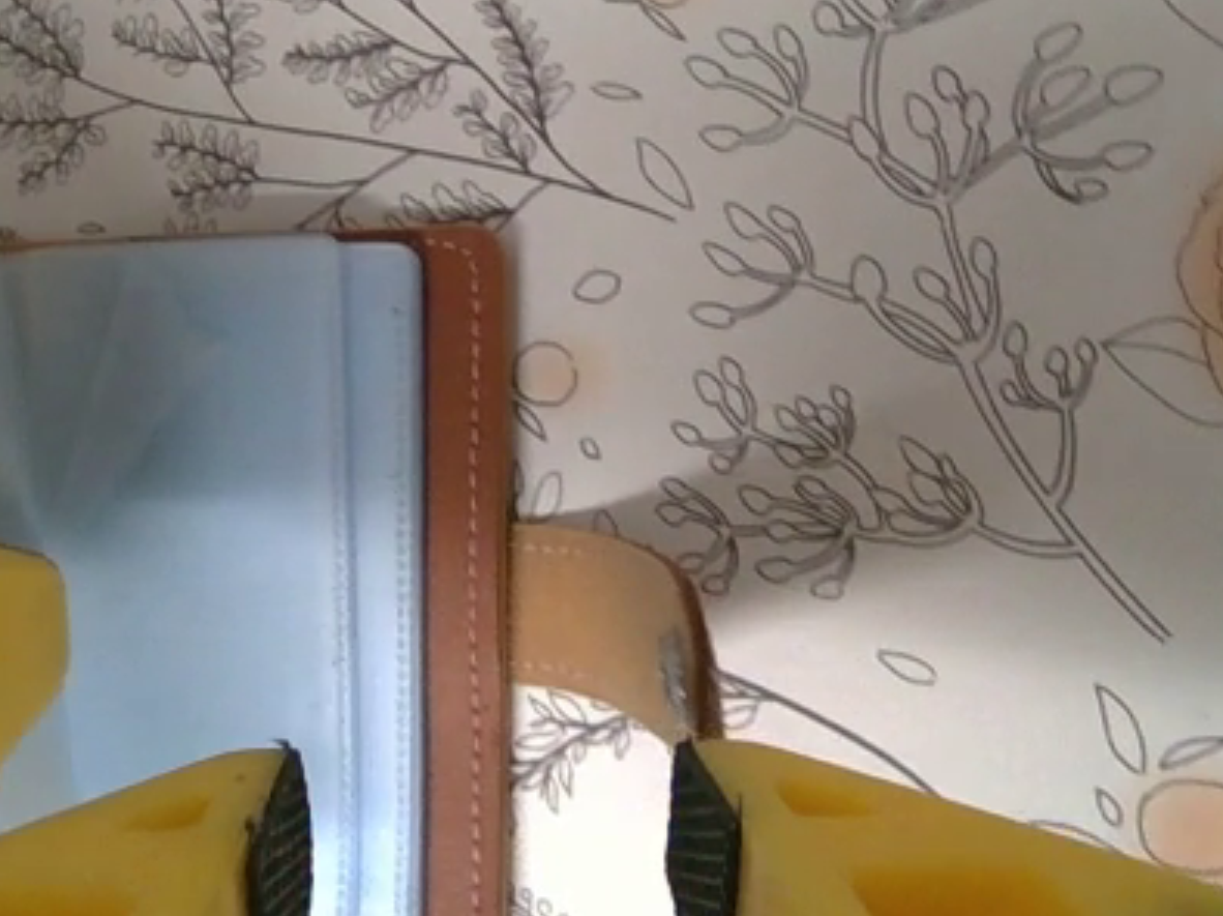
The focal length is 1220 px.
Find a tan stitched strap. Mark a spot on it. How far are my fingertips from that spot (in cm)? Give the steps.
Where the fingertips would meet: pixel (493, 799), depth ≈ 9.3 cm
Tan stitched strap: pixel (603, 616), depth ≈ 16.0 cm
Forward = object depth - fingertip depth = 16.0 - 9.3 = 6.7 cm
Right of the fingertips ≈ 1.5 cm
Down from the fingertips ≈ 0.1 cm
Total distance = sqrt(forward^2 + right^2 + down^2) = sqrt(6.7^2 + 1.5^2 + 0.1^2) = 6.9 cm
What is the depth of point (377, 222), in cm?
17.4
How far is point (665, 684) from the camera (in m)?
0.154
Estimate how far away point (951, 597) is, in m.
0.148
